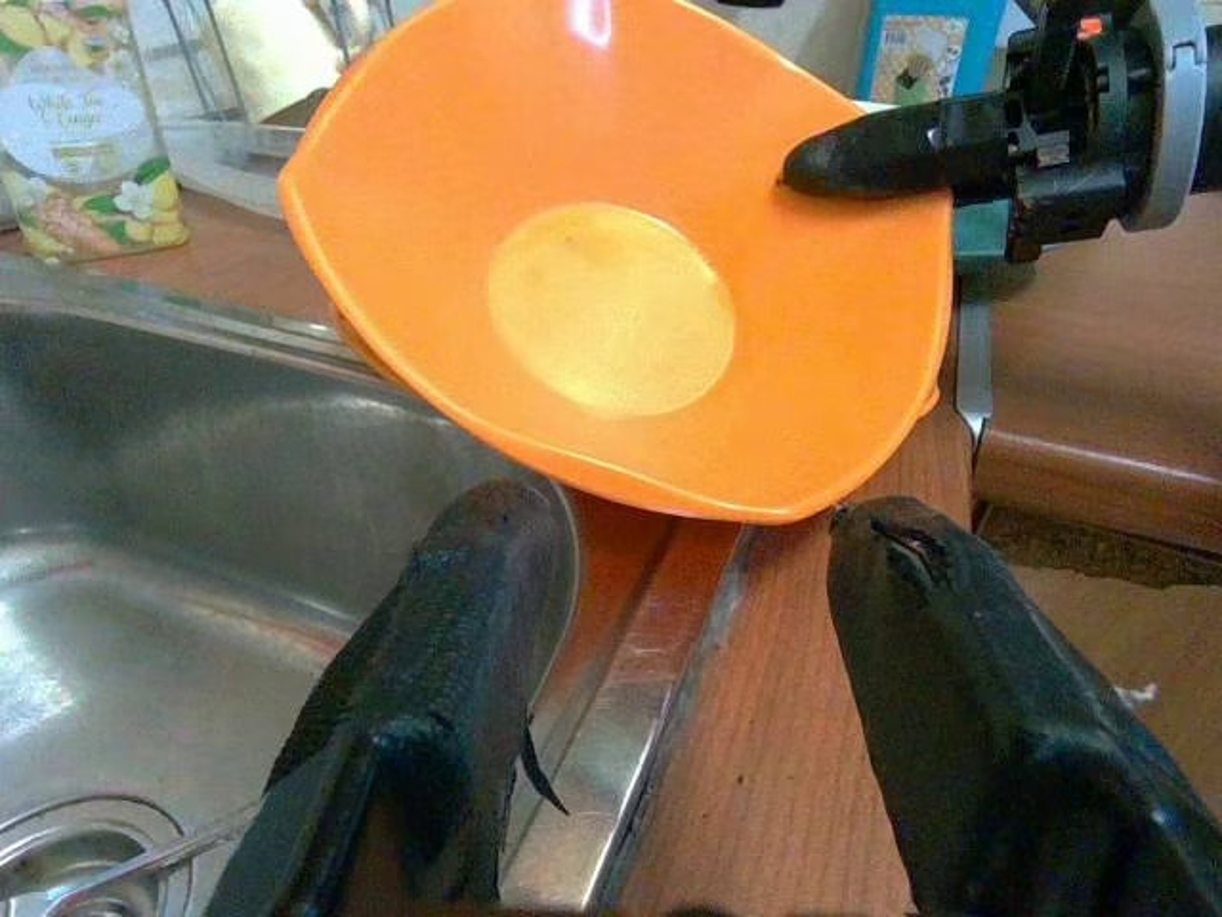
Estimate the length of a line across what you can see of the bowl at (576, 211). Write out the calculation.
Actual span ≈ 18.2 cm
Edge pixels: (353, 67), (909, 428)
Apparent span = √((909 - 353)² + (428 - 67)²) = 663 px
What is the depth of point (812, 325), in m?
0.259
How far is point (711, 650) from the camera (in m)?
0.203
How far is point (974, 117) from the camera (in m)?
0.239
